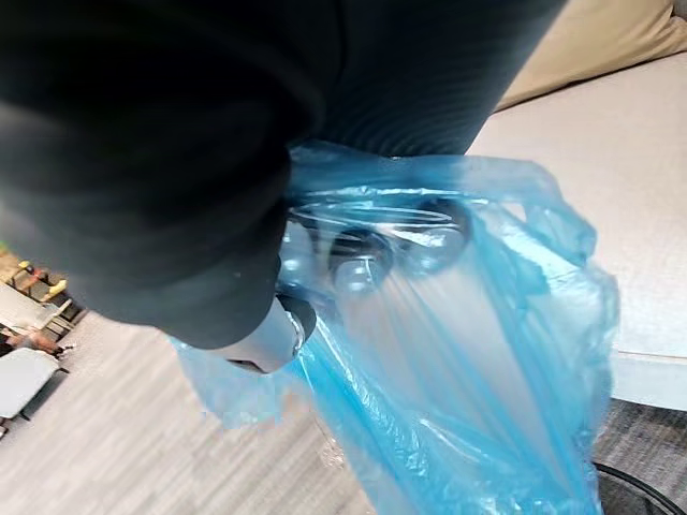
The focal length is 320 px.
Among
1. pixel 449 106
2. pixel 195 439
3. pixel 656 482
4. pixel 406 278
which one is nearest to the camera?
pixel 449 106

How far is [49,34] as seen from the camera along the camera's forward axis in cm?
3.5

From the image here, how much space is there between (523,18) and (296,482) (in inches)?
36.57

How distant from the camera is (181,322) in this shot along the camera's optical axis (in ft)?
0.220

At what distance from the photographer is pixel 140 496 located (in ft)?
3.700

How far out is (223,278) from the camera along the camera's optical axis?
0.064 meters

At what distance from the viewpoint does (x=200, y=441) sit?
1.136 m

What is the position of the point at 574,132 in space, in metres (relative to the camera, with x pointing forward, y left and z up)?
(0.425, -0.318, 0.183)

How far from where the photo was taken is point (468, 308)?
0.574 feet

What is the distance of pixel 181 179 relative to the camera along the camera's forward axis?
4.8cm

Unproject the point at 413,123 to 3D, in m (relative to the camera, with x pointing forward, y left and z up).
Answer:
(0.082, -0.020, 0.037)

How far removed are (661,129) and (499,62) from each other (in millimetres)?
441

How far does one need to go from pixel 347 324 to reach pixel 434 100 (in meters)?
0.095

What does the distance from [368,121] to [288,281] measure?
2.34 inches

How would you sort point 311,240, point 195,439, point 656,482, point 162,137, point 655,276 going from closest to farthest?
point 162,137
point 311,240
point 655,276
point 656,482
point 195,439

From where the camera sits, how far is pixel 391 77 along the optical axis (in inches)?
2.48

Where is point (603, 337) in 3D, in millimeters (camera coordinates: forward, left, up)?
(247, -207, -51)

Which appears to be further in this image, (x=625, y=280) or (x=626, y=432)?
(x=626, y=432)

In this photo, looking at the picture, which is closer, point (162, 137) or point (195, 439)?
point (162, 137)

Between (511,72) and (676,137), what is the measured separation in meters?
0.418

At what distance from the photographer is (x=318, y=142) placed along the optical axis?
0.079 metres

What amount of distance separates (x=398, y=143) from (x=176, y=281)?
66 millimetres

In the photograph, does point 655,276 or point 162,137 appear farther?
point 655,276
